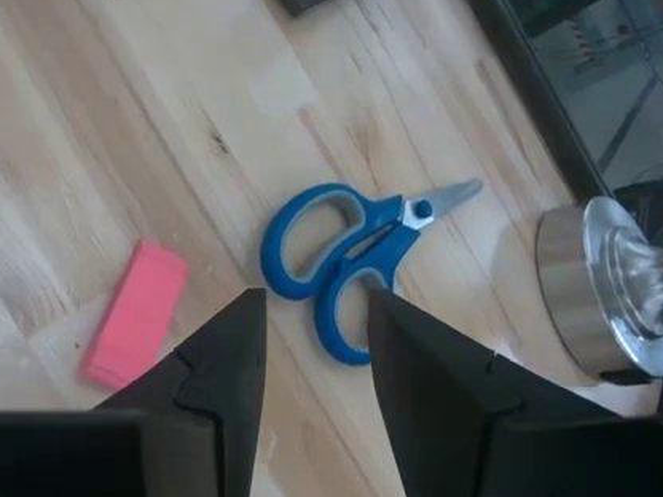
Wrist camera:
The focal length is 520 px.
To get to the pink eraser in this view, which way must the blue-handled scissors slide, left or right?
A: left
B: right
Answer:
A: left
Picture-wise, does getting the pink eraser to the blue-handled scissors require moving it down or up?
A: up
B: down
Answer:
A: up
Versus the blue-handled scissors, is the pink eraser closer or farther in camera depth?
A: farther
B: closer
Answer:
B: closer
